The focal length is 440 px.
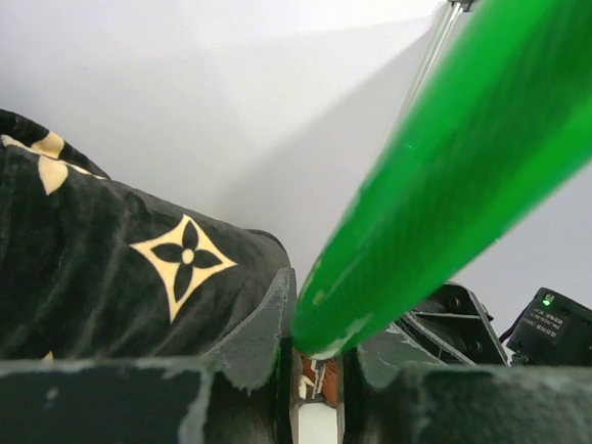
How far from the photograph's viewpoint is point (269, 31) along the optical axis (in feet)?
2.611

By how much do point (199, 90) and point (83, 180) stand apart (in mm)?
275

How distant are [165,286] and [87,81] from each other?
0.316 m

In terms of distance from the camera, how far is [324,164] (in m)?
0.995

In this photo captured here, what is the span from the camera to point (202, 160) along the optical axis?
0.796 m

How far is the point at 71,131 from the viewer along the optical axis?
2.116 ft

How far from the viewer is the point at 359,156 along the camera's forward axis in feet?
3.486

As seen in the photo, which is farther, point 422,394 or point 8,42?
point 8,42

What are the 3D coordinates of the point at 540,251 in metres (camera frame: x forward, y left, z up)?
(0.837, -0.482, -0.058)

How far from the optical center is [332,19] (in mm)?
877

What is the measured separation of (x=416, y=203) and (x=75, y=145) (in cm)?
68.6

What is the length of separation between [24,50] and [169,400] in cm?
68.2

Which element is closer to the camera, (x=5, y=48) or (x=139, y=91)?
(x=5, y=48)

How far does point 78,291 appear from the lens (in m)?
0.489

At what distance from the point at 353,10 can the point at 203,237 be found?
22.84 inches

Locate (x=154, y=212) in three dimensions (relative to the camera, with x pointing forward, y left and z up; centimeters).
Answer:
(61.0, 18.9, 1.3)

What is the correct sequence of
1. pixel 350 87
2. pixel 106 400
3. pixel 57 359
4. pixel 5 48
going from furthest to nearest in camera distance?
pixel 350 87 → pixel 5 48 → pixel 57 359 → pixel 106 400

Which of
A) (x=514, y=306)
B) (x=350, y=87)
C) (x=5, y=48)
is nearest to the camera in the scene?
(x=5, y=48)

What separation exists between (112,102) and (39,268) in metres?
0.299

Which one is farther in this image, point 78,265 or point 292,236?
point 292,236

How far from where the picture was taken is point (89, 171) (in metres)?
0.633

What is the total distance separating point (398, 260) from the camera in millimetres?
69

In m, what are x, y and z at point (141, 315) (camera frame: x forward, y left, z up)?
(0.537, 0.182, -0.111)
